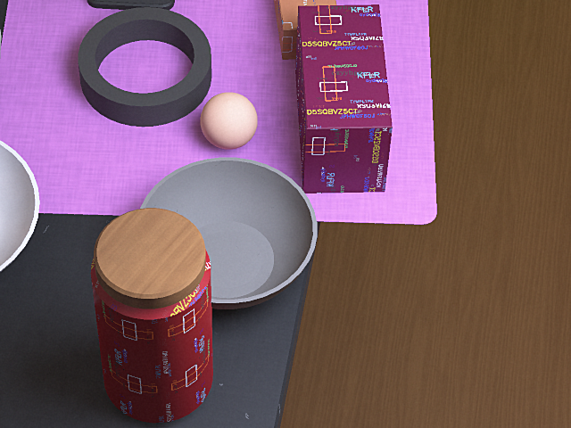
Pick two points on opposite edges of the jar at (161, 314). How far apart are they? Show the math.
Real span ≈ 7.2 cm
Edges: (95, 316), (210, 313)
Apparent span = sqrt((210 - 95)^2 + (316 - 313)^2) = 115 px
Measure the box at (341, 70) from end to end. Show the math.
Real span ≈ 14.0 cm
Edges: (337, 5), (349, 192)
Apparent span = sqrt((349 - 337)^2 + (192 - 5)^2) = 187 px
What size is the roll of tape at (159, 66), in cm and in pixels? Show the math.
Real span ≈ 10.0 cm
Edges: (78, 66), (211, 66)
Apparent span = 211 - 78 = 133 px
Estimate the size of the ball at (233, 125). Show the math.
Real span ≈ 4.1 cm
Edges: (208, 100), (248, 140)
Apparent span = sqrt((248 - 208)^2 + (140 - 100)^2) = 57 px
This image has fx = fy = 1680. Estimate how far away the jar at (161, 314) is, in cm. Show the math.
Depth = focal length * real span / apparent span = 1680 * 7.2 / 115 = 105.2 cm
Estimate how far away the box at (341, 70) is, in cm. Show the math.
Depth = focal length * real span / apparent span = 1680 * 14.0 / 187 = 125.8 cm
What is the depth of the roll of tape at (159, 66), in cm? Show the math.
Depth = focal length * real span / apparent span = 1680 * 10.0 / 133 = 126.3 cm
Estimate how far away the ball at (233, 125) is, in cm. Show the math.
Depth = focal length * real span / apparent span = 1680 * 4.1 / 57 = 120.8 cm
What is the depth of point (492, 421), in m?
1.87
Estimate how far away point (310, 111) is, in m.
1.19
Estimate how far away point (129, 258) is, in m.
1.02
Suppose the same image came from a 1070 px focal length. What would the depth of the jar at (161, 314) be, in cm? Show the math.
Depth = focal length * real span / apparent span = 1070 * 7.2 / 115 = 67.0 cm
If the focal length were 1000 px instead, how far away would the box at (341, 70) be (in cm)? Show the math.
Depth = focal length * real span / apparent span = 1000 * 14.0 / 187 = 74.9 cm
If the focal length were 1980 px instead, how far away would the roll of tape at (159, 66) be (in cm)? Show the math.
Depth = focal length * real span / apparent span = 1980 * 10.0 / 133 = 148.9 cm
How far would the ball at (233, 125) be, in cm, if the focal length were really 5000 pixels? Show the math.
Depth = focal length * real span / apparent span = 5000 * 4.1 / 57 = 359.6 cm
